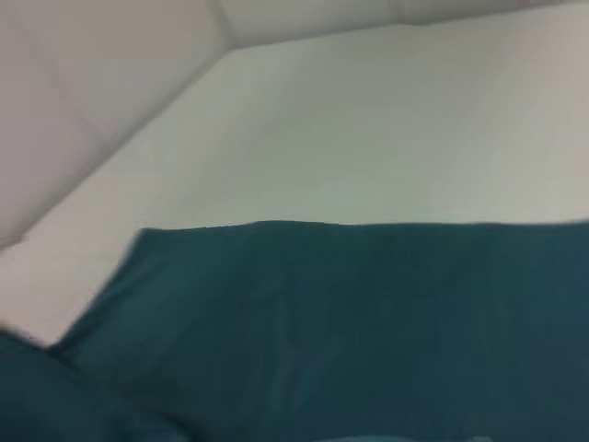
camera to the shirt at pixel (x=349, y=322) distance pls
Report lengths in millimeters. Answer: 465 mm
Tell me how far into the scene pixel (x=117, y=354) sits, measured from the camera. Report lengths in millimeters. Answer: 535 mm
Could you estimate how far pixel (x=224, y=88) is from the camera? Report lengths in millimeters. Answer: 992 mm
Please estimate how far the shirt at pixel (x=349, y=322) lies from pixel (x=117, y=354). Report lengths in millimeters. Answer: 230 mm
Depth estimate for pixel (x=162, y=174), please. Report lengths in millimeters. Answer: 822 mm
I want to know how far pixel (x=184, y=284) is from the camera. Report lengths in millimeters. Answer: 590 mm
